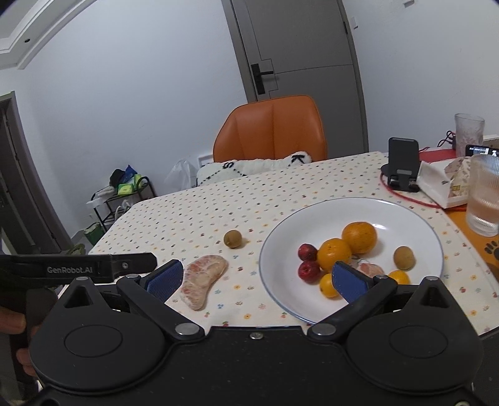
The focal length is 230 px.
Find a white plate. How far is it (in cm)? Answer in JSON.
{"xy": [321, 221], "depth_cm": 31.4}
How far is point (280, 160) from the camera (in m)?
0.81
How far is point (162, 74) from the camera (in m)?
1.51
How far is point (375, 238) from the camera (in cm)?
24.7
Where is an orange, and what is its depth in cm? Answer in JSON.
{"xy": [333, 250], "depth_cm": 23.8}
